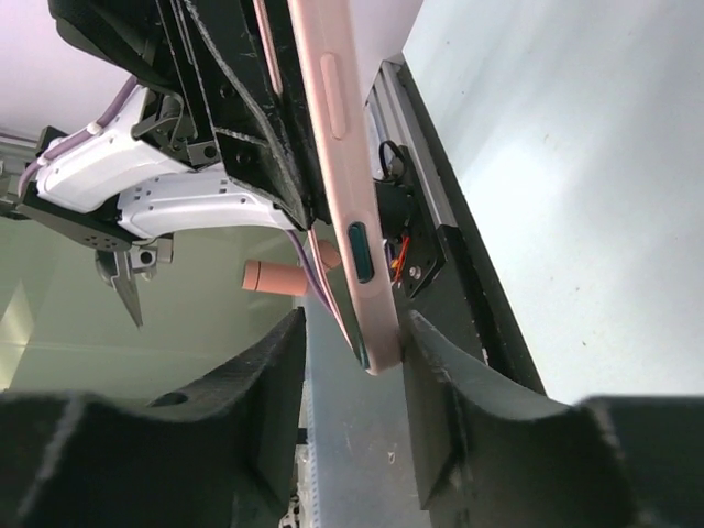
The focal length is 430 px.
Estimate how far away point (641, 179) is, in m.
0.242
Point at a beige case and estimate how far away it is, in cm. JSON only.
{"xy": [321, 21], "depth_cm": 8.8}
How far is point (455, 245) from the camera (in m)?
0.421
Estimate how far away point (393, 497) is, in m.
0.447
